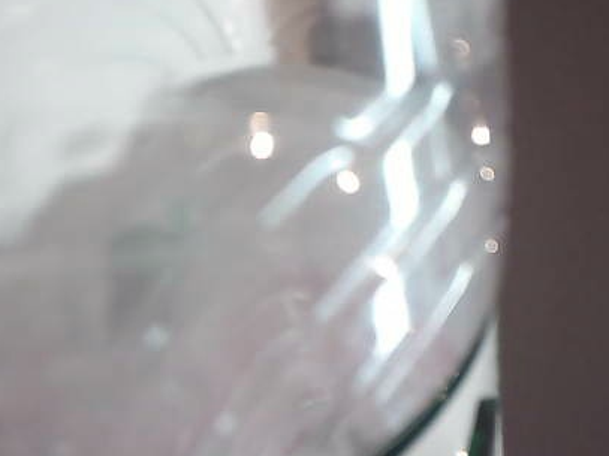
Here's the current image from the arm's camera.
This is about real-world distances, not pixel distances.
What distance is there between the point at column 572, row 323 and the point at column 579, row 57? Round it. roughly 14cm
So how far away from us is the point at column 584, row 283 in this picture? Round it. 36cm, roughly.
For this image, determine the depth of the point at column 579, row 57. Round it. Roughly 35cm from the viewpoint.
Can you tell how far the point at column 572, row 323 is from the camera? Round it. It's 37cm away.
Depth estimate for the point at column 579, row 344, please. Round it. Somewhere near 37cm.
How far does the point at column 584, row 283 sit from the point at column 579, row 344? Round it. I'd say 3cm.
